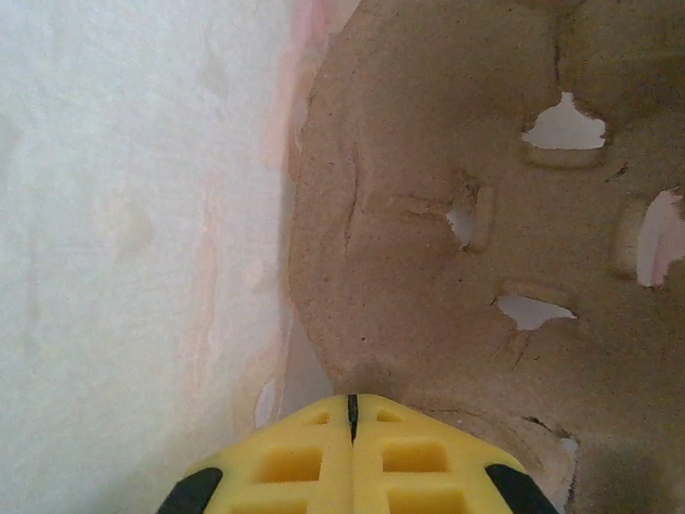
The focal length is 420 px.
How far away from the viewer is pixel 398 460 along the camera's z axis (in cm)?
7.1

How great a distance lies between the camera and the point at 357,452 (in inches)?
2.64

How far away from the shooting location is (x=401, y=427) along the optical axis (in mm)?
75

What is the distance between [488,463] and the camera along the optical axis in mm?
63

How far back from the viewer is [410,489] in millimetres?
58

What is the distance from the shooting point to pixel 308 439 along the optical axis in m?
0.071
